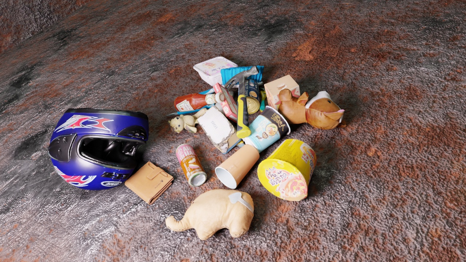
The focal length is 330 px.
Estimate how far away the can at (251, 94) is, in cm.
117.2
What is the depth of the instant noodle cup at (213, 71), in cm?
133.5
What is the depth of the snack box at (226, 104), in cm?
114.8
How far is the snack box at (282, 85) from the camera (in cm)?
110.8
